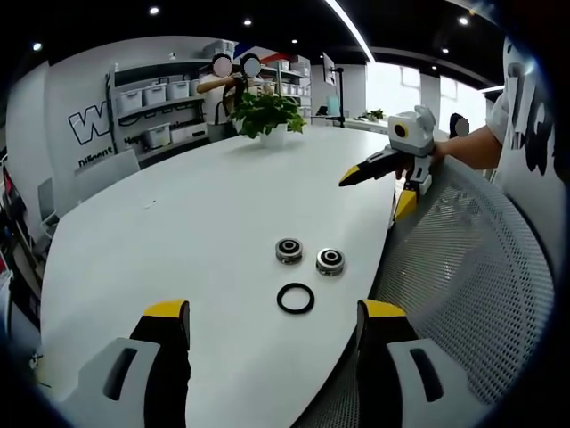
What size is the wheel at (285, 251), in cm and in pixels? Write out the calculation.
Actual size ≈ 4.0 cm
Edges: (275, 251), (302, 251)
Size in pixels = 302 − 275 = 27 px
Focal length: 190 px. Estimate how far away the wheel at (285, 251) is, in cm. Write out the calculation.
Depth = focal length × actual size ÷ size in pixels = 190 × 4.0 ÷ 27 = 28.1 cm
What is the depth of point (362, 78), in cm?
393.8
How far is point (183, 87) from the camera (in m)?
1.69
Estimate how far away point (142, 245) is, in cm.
31.8
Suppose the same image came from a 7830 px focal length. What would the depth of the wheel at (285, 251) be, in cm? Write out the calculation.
Depth = focal length × actual size ÷ size in pixels = 7830 × 4.0 ÷ 27 = 1160.0 cm
